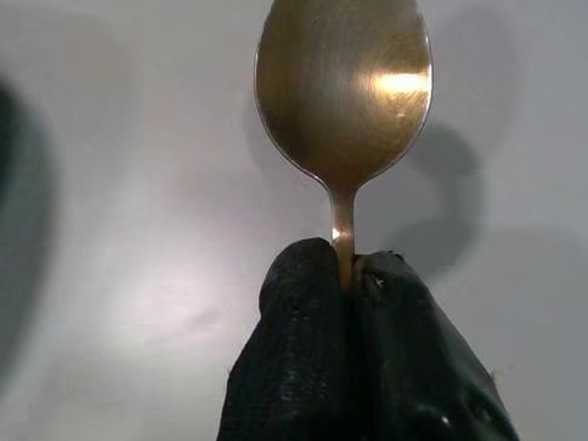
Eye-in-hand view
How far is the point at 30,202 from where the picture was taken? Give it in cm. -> That's 17.1 cm.
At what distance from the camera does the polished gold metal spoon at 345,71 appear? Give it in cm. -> I'd say 11.3 cm.
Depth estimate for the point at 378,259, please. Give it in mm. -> About 90 mm.
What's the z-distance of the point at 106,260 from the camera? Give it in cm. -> It's 15.9 cm away.
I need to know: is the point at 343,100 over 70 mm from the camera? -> Yes
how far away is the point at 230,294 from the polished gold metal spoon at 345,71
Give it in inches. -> ~2.9 in
